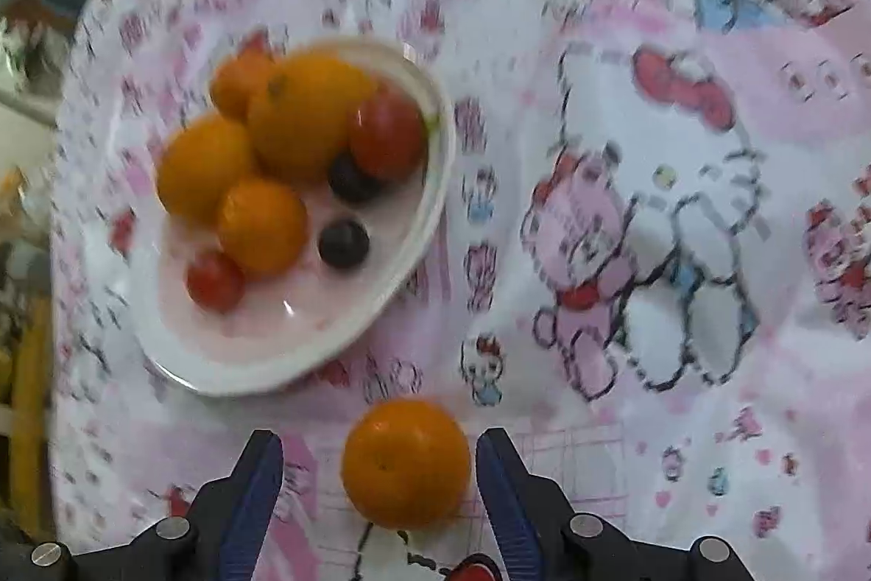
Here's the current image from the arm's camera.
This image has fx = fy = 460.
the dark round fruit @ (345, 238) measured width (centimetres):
2.3
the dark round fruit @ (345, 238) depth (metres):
0.190
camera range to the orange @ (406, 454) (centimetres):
13.3
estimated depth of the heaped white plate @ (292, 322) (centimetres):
20.2
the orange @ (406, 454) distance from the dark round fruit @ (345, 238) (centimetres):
9.7
